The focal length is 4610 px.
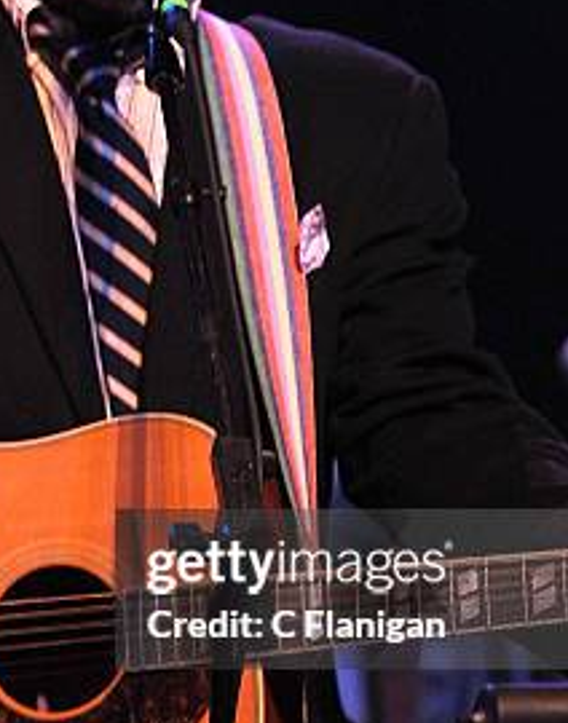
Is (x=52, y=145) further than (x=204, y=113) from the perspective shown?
Yes

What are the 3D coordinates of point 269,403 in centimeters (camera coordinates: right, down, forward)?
(-2, 5, 609)

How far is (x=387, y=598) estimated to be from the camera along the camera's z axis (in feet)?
18.3

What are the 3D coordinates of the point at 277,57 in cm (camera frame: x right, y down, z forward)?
(-1, -45, 677)

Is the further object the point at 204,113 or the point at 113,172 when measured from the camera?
the point at 113,172

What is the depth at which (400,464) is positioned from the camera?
6.41 meters

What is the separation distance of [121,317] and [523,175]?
362cm

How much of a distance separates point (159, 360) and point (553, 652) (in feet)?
2.30

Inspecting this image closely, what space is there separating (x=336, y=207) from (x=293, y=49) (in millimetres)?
365

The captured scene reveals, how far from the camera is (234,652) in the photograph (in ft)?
16.5

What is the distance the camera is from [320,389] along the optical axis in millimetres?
6493

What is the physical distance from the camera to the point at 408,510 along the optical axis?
6.35m

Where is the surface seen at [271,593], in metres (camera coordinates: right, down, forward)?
(-0.01, 0.27, 5.34)

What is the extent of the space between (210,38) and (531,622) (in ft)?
4.38

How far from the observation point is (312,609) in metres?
5.47

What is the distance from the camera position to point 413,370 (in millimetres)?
6485

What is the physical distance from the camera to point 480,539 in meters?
6.09

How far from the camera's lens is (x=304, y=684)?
5.66 metres

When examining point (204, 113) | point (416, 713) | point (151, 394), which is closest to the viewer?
point (204, 113)

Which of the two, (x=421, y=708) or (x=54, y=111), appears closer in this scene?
(x=54, y=111)

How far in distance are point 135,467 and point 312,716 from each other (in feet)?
1.42

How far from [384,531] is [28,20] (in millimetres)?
900

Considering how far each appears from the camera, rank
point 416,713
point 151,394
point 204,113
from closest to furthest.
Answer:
1. point 204,113
2. point 151,394
3. point 416,713
